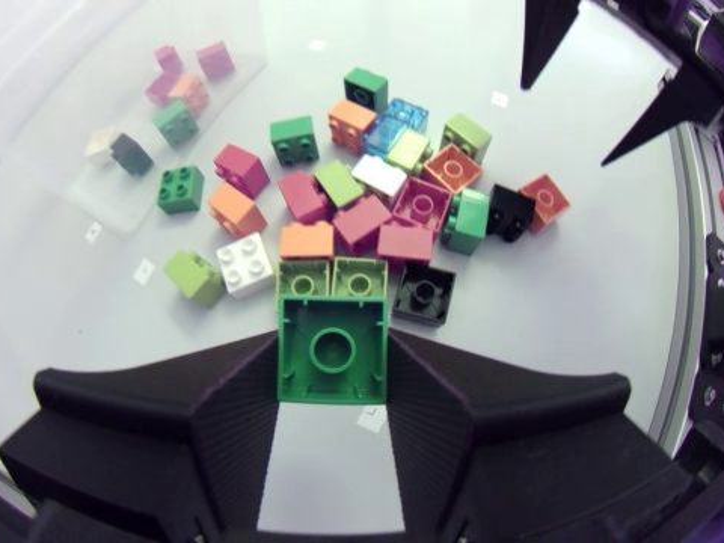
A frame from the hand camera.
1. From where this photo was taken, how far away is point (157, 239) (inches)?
9.3 inches.
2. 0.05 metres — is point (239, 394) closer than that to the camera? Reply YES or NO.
NO.
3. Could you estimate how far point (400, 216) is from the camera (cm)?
20.6 centimetres.
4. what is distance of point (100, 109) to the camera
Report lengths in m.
0.151 metres.
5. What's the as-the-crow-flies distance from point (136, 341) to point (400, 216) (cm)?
20.9 centimetres.
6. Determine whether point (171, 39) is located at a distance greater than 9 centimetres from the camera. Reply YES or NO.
YES.
